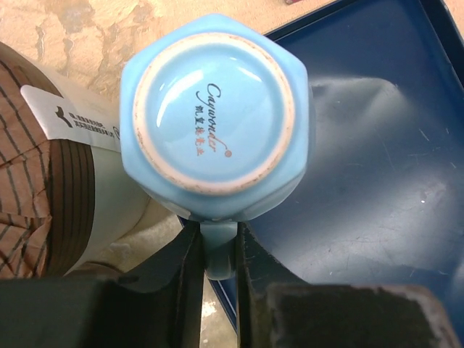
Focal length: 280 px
Question: Which is closer to where the photo was taken from, the blue tray or the mug at x=216, y=121? Reply in plain English.
Answer: Of the mug at x=216, y=121 and the blue tray, the one nearer the lens is the mug.

Question: How much is the width of the mug at x=216, y=121? Reply in plain English.
Answer: In reality, the mug at x=216, y=121 is 6.1 cm wide.

